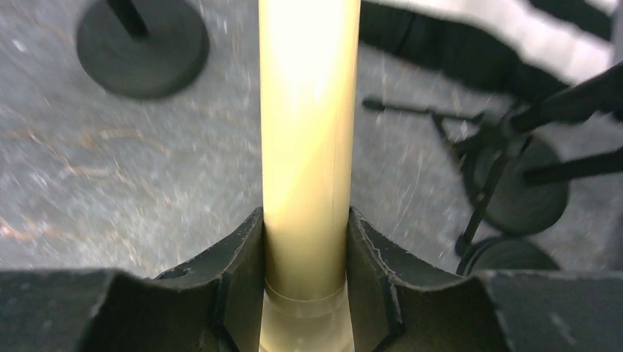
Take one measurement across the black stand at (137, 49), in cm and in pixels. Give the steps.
Actual span ≈ 11.0 cm
Endpoints: (77, 49), (208, 49)
Span in pixels = 208 − 77 = 131 px
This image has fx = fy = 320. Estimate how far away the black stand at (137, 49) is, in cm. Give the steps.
Distance from the camera = focal length × actual span / span in pixels = 320 × 11.0 / 131 = 26.9 cm
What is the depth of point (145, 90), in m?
0.28
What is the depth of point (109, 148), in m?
0.27
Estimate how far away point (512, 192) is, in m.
0.30
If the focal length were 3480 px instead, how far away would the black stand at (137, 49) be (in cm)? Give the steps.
Distance from the camera = focal length × actual span / span in pixels = 3480 × 11.0 / 131 = 292.2 cm
